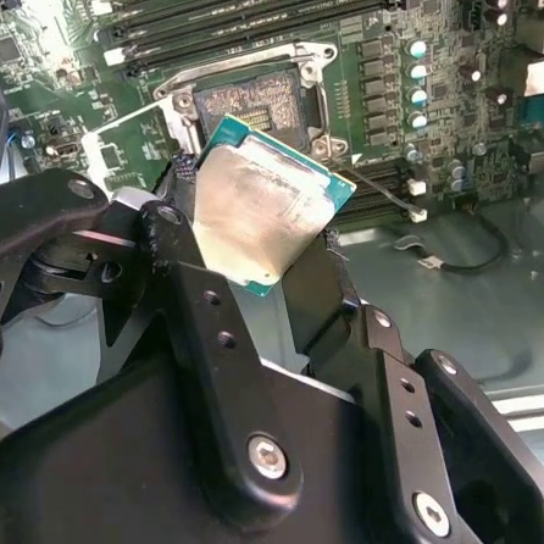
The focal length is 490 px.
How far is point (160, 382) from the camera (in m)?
0.07
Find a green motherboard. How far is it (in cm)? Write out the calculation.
Pixel: (364, 61)
Edges: (3, 84), (503, 84)
Span in the image = 503 - 3 = 500 px
Actual span ≈ 27.9 cm
Depth = focal length · actual span / span in the image = 490 · 27.9 / 500 = 27.3 cm
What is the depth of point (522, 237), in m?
0.27
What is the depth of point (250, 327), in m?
0.28
